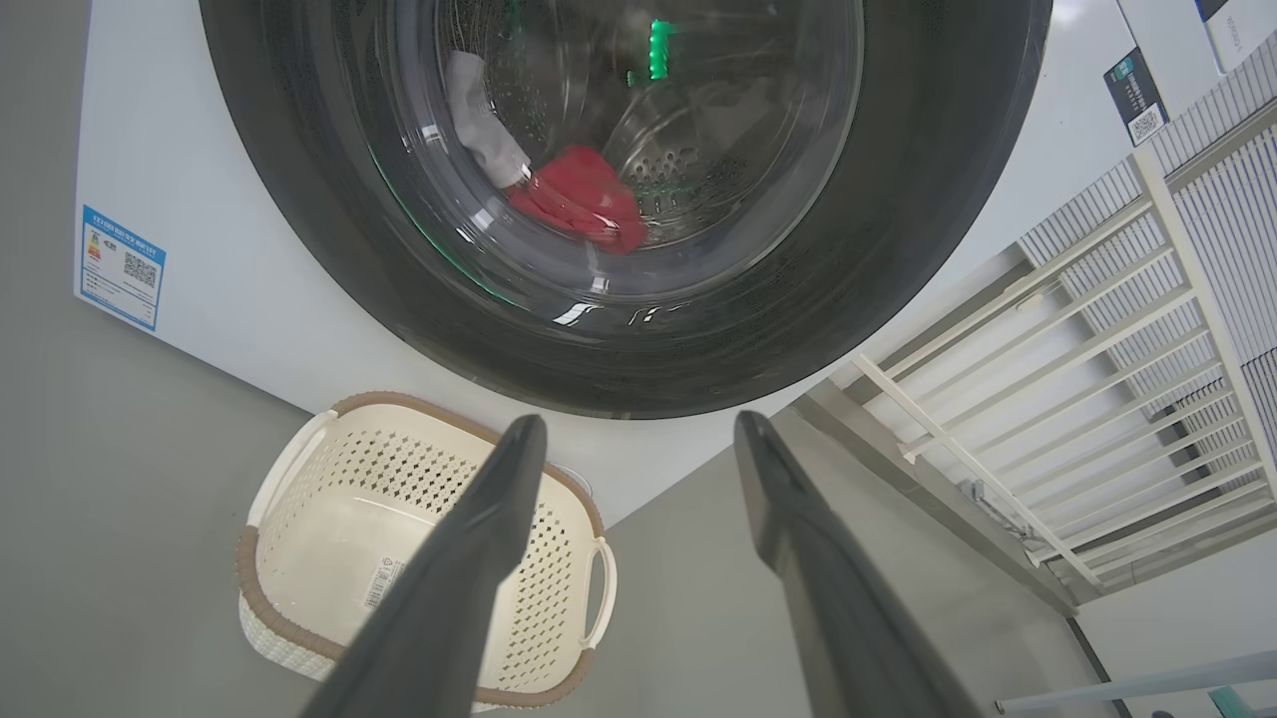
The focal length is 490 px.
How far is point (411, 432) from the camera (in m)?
0.481
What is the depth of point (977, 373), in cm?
153.7
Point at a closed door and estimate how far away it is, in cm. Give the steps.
Pixel: (929, 198)
Edge pixels: (280, 210), (980, 210)
Size in pixels = 980 - 280 = 700 px
Physical size: about 47.5 cm
Depth = focal length * physical size / size in pixels = 490 * 47.5 / 700 = 33.2 cm
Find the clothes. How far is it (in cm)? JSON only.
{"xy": [580, 198], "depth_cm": 44.7}
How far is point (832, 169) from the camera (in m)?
0.329
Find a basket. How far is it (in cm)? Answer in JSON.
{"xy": [379, 453], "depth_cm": 48.8}
